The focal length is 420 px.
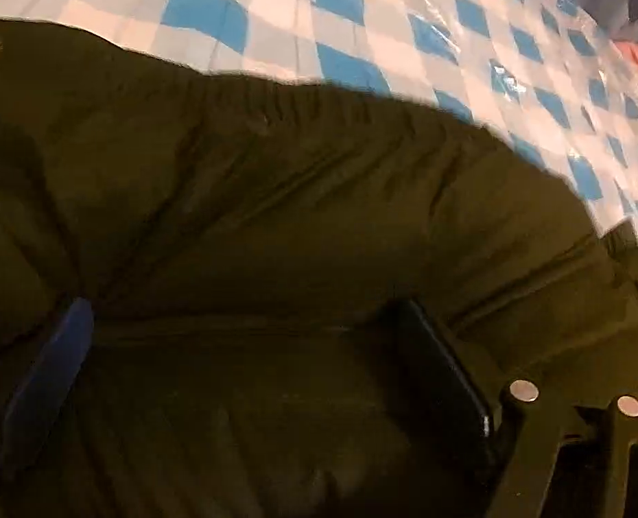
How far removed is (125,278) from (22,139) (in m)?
0.059

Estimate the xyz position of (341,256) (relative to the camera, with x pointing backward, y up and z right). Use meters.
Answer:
(-0.145, 0.001, 0.008)

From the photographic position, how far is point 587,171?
0.437 metres

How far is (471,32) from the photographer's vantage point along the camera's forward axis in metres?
0.443

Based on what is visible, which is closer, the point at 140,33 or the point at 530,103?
the point at 140,33

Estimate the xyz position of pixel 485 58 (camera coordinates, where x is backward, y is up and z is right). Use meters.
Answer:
(-0.428, 0.220, 0.204)

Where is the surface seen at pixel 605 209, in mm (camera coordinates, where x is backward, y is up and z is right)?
(-414, 40, 342)

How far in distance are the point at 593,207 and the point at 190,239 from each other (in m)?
0.444

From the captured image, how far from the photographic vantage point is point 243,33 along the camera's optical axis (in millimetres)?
237

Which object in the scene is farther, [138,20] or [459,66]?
[459,66]

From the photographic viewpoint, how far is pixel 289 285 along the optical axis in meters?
0.142

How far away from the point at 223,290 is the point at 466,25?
0.476 metres

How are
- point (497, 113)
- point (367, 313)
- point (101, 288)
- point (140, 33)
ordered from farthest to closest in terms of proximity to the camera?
point (497, 113) > point (140, 33) > point (367, 313) > point (101, 288)

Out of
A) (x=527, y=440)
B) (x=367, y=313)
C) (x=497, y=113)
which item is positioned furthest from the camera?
(x=497, y=113)

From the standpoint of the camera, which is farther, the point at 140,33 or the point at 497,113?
the point at 497,113

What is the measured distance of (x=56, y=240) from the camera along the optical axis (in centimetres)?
11.7

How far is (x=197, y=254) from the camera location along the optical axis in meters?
0.134

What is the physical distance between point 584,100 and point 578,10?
0.955 feet

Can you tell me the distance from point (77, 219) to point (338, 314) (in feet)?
0.309

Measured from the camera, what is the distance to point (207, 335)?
14.0 centimetres

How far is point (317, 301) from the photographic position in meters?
0.147

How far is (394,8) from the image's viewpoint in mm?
360

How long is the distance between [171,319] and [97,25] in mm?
161
